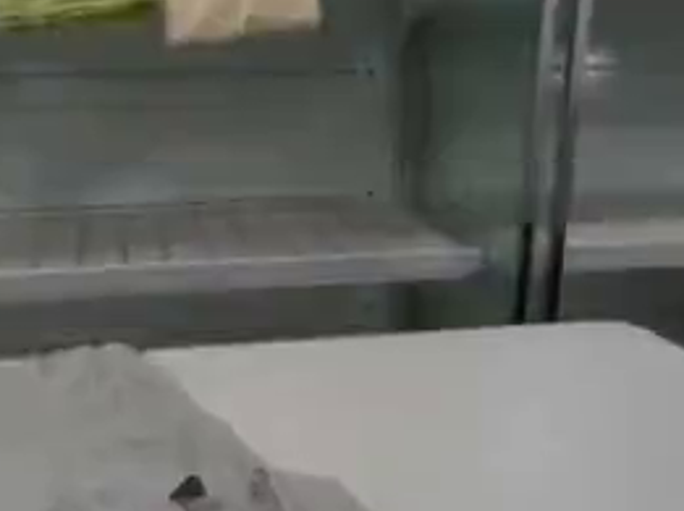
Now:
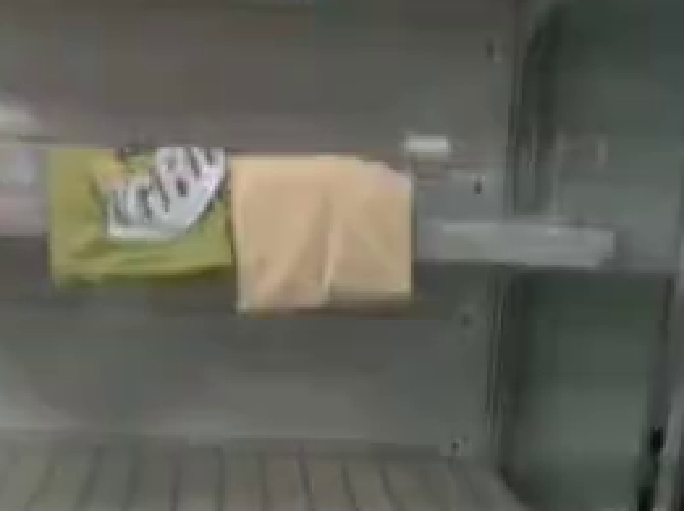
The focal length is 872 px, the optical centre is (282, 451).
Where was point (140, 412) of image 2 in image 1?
[76, 184]
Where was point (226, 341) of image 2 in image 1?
[150, 107]
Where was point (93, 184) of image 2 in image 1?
out of view
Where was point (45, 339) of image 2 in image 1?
out of view
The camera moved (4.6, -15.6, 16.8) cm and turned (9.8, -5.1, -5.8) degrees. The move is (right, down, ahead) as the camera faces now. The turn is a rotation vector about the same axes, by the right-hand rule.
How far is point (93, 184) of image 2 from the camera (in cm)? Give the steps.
Same point in image 1: out of view, so can't triangulate
Depth by eye ≈ 90.6 cm
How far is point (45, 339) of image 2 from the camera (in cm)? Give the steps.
Same point in image 1: out of view, so can't triangulate
Depth by eye ≈ 131.8 cm
